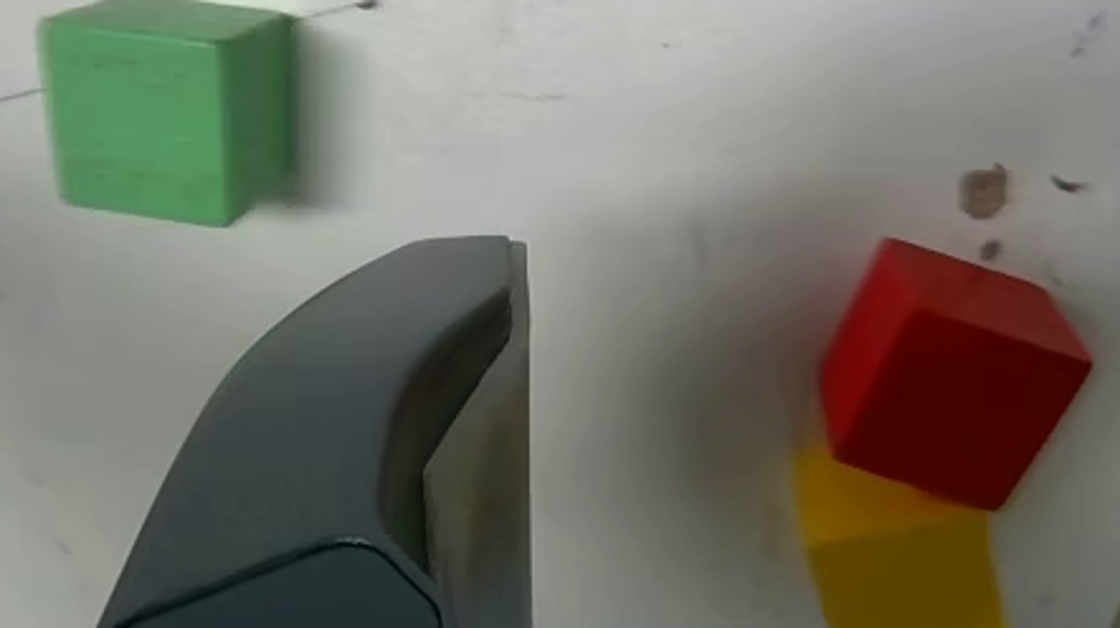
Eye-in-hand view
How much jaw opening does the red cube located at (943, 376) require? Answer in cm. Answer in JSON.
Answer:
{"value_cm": 4.9}
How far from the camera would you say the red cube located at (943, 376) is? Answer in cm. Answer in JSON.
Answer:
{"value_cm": 20.3}
